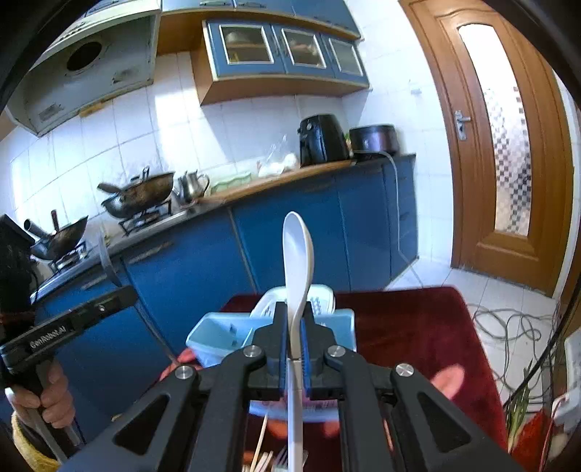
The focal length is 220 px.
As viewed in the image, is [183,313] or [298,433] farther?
[183,313]

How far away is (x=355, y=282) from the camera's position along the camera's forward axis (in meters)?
1.125

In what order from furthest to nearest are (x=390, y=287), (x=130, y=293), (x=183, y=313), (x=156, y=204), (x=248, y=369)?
(x=390, y=287) → (x=156, y=204) → (x=183, y=313) → (x=130, y=293) → (x=248, y=369)

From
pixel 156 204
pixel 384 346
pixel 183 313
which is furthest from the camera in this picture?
pixel 156 204

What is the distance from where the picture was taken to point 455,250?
122.8cm

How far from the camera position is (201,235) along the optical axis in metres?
0.655

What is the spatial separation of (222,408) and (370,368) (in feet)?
0.173

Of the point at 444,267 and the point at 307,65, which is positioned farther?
the point at 444,267

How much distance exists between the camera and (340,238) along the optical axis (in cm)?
99.3

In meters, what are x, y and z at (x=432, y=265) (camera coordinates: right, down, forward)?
(1.035, 0.097, 1.397)

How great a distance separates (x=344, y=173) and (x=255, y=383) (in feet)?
3.217

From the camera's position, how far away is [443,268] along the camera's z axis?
4.360 feet

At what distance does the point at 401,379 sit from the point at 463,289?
1460mm

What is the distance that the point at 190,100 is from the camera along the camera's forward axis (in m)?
0.916

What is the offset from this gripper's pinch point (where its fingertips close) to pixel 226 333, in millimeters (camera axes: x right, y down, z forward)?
(-92, 78, 158)

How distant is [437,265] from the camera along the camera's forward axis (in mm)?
1372

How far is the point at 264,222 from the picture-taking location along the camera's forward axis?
768 millimetres

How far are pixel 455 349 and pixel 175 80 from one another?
5.036ft

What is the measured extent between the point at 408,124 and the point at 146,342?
1.801 meters

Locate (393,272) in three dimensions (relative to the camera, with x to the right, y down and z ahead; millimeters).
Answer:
(668, 136, 1343)

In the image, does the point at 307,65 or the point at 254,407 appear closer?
the point at 254,407

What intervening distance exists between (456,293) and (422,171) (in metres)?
1.186

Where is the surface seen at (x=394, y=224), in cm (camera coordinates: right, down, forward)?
(62.6, -16.4, 124.0)

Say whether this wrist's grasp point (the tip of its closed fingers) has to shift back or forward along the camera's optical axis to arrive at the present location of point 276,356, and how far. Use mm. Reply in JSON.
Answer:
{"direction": "back", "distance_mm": 52}

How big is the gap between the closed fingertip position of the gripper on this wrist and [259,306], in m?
0.260

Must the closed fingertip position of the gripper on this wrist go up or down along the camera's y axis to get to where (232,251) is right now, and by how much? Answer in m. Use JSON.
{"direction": "up", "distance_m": 0.039}

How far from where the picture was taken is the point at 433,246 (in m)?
1.390
